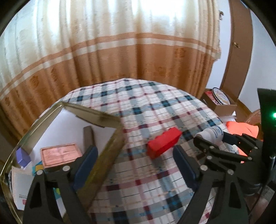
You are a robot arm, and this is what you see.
> What depth would a depth sensor at the camera report for the brown bar at pixel [88, 136]? No need to be exact. Don't use digits.
Seventeen centimetres
> Is the copper tin at pixel [60, 154] in front of the cardboard box at pixel [219, 106], as seen from the camera?
Yep
> At what distance from the camera does the curtain at pixel [120, 60] appear? No need to be exact. Don't use digits.
Forty-six centimetres
